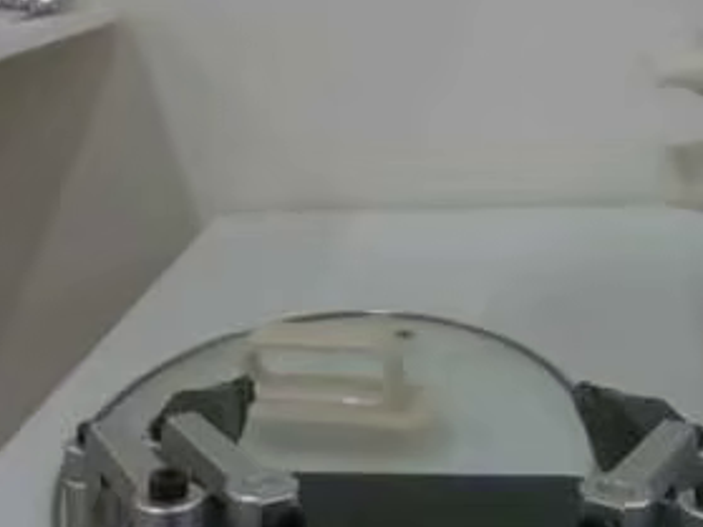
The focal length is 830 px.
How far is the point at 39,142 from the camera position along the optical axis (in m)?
0.845

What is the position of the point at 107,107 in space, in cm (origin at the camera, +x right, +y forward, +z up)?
(-24.0, 81.5, 15.4)

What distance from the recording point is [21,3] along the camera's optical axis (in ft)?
2.297

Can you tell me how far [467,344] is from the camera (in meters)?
0.547

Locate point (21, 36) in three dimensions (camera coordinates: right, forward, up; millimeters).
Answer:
(-252, 630, 173)

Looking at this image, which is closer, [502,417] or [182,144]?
[502,417]

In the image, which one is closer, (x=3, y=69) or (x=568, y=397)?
(x=568, y=397)

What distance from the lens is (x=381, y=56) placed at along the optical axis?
742 millimetres

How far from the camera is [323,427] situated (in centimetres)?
46.7

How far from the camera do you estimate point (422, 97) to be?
75.0 cm

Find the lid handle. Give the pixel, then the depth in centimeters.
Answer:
[336,369], 44.6 centimeters

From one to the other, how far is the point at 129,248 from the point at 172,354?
0.328m

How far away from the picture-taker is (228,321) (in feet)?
2.016

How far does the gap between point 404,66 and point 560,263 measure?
9.21 inches

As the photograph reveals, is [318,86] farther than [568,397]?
Yes

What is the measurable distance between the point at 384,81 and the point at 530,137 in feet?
0.469

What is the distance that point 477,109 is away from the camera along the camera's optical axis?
0.744 m

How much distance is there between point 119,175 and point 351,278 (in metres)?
0.316
